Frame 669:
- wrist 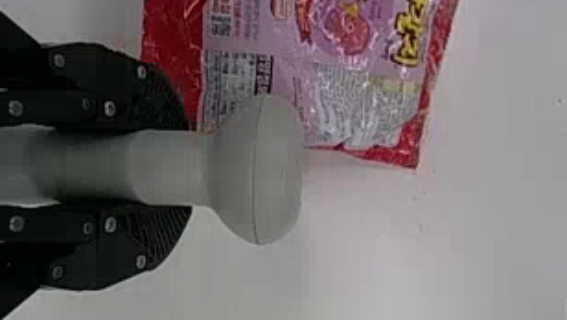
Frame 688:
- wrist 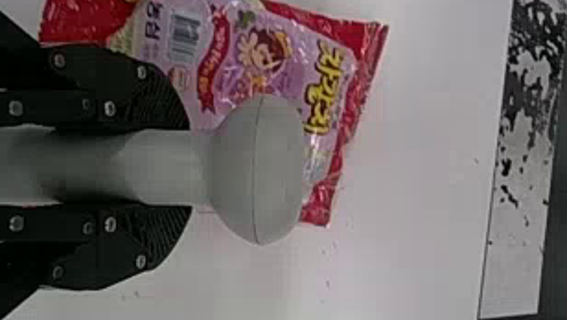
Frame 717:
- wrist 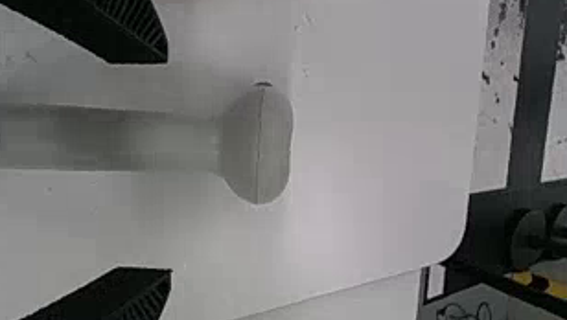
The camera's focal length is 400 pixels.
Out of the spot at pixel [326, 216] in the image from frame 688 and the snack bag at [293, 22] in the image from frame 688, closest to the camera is the snack bag at [293, 22] in the image from frame 688.
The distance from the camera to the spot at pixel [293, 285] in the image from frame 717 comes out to 31.7 centimetres.
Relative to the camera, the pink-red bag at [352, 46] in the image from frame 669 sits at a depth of 27.0 centimetres.
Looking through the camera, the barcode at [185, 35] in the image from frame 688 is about 23.7 centimetres away.
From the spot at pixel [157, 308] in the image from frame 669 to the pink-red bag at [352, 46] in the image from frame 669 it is 22.5 centimetres.
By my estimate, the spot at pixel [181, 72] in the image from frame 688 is 23.9 centimetres from the camera.
